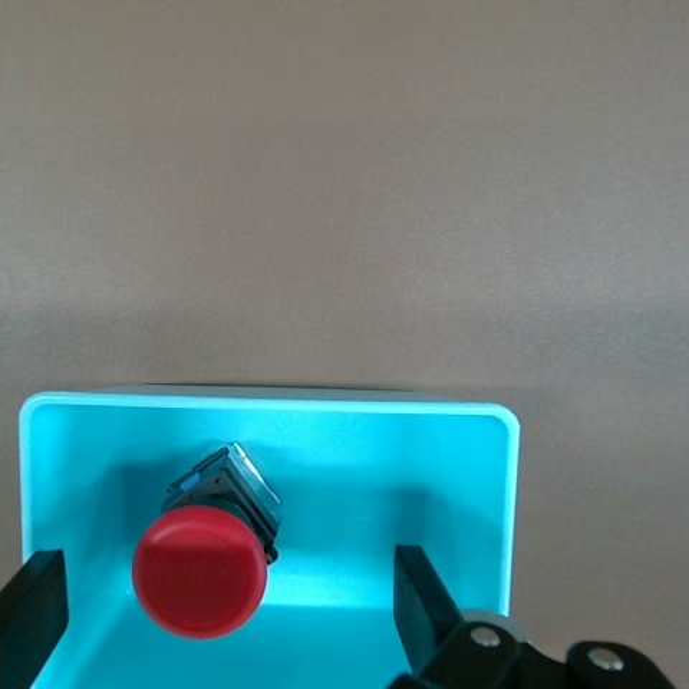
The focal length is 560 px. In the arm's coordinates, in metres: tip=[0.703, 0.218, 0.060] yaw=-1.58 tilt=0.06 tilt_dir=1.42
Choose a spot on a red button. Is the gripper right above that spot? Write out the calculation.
Red button: pixel (200, 574)
Spot straight below the gripper: (233, 561)
Gap right in the image ~ -0.008 m
Gap up in the image ~ 0.001 m
Image right, in the arm's axes = (cos(yaw), sin(yaw)) = (cos(-1.58), sin(-1.58)) = (-0.009, -1.000)
Image up, in the arm's axes = (-sin(yaw), cos(yaw)) = (1.000, -0.009)
Move = gap right * image right + gap up * image up = -0.008 * (-0.009, -1.000) + 0.001 * (1.000, -0.009) = (0.001, 0.008) m
Goal = tip + move = (0.703, 0.218) + (0.001, 0.008) = (0.704, 0.226) m
Length of the move = sqrt(0.001**2 + 0.008**2) = 0.008 m
Lined up (within 0.02 m)? 0.008 < 0.02, so yes
